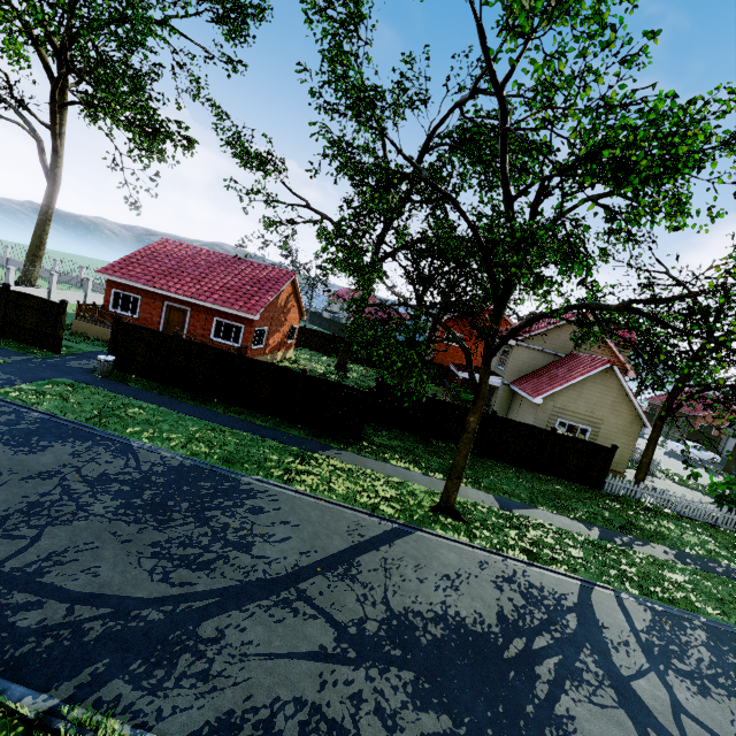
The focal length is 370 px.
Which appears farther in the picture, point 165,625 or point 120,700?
point 165,625

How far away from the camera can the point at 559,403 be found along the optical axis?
2205 centimetres

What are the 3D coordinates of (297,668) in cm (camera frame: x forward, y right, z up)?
(610, -117, -498)

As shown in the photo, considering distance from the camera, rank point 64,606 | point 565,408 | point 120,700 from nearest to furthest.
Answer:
point 120,700
point 64,606
point 565,408

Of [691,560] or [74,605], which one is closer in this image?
[74,605]

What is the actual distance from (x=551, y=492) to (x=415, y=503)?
25.1ft

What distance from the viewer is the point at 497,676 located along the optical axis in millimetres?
6938

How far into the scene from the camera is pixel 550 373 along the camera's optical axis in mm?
24406

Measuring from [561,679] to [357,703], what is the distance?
171 inches

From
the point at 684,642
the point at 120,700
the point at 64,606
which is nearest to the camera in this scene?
the point at 120,700

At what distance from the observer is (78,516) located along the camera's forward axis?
807cm

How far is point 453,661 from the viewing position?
7.00 m

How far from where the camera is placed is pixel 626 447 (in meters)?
21.9

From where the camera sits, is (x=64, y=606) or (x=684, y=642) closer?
(x=64, y=606)

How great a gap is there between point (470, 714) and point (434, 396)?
530 inches

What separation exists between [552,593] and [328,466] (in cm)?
775

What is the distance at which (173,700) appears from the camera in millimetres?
5199

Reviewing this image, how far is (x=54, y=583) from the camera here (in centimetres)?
643

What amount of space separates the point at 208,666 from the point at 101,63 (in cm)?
4611

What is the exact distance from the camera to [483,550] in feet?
36.3

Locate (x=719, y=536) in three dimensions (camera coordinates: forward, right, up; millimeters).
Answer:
(16781, 16021, -7683)

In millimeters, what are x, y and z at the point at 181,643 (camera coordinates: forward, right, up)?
(6000, -3047, -4491)

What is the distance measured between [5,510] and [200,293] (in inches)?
672
